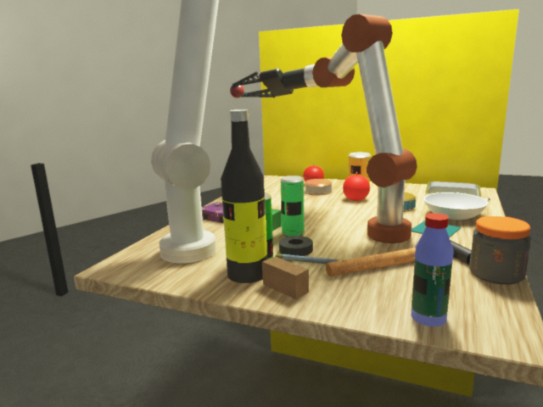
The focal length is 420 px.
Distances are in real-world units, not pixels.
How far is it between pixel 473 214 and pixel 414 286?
0.482 m

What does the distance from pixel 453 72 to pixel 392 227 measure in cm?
68.5

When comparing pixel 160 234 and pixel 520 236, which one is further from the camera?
pixel 160 234

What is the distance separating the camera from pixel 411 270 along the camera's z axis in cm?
78.8

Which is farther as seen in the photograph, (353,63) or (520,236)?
(353,63)

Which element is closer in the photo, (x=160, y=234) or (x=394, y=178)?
(x=394, y=178)

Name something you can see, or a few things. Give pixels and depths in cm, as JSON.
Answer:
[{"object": "can", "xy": [292, 205], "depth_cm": 94.2}, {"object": "bottle", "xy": [243, 206], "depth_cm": 71.5}]

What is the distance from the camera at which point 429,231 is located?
0.588 m

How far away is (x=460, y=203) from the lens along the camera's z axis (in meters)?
1.114

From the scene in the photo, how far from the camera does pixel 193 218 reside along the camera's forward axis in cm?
84.6

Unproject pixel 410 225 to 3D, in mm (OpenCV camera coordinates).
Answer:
(300, 47, 924)

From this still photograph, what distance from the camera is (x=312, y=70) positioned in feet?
3.525

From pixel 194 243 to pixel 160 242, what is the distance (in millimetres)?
73

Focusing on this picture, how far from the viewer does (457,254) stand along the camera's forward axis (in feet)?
2.672

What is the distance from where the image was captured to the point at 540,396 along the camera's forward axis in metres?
1.582

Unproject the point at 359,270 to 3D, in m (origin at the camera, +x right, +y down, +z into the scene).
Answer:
(0.161, 0.124, 0.782)

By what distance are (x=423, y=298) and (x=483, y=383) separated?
1.336 m

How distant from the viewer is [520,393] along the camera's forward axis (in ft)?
5.240
